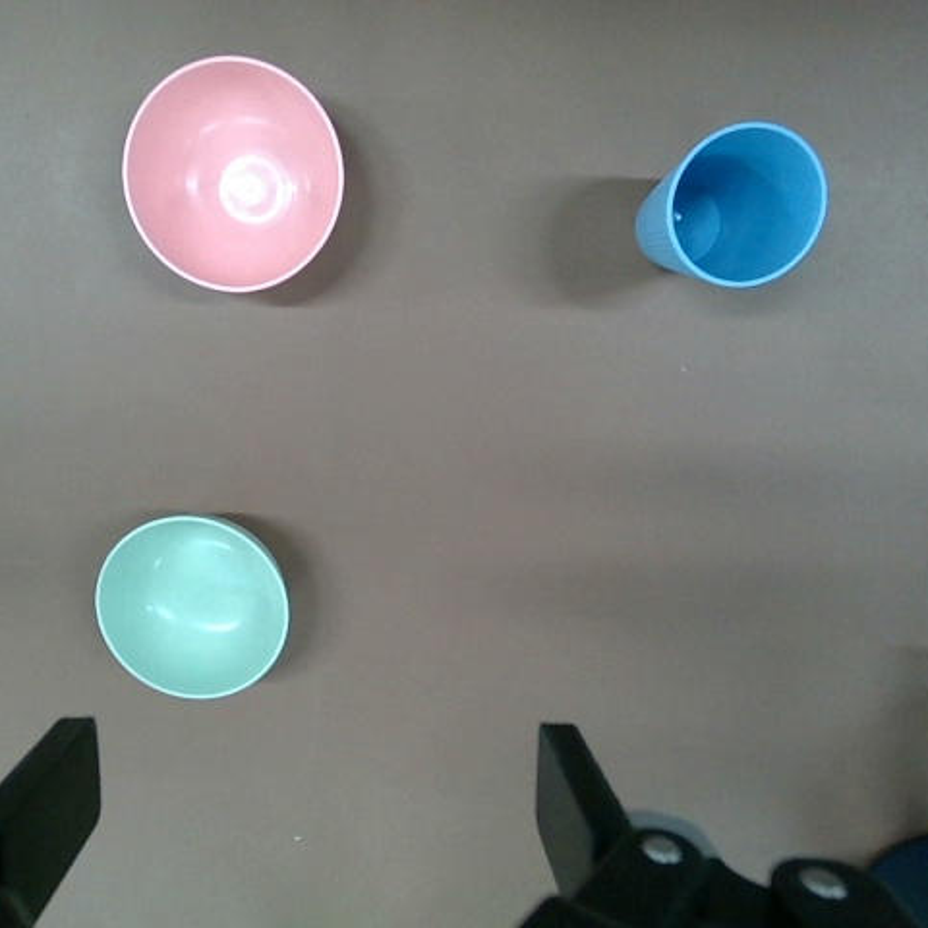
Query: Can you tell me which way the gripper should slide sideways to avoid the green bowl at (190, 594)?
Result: right
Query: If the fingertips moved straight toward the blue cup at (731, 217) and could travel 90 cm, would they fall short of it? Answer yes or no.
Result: No
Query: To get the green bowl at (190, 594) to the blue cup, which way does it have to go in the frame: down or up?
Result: up
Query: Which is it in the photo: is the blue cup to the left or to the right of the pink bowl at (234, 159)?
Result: right
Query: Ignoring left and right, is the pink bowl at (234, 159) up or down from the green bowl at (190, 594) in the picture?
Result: up
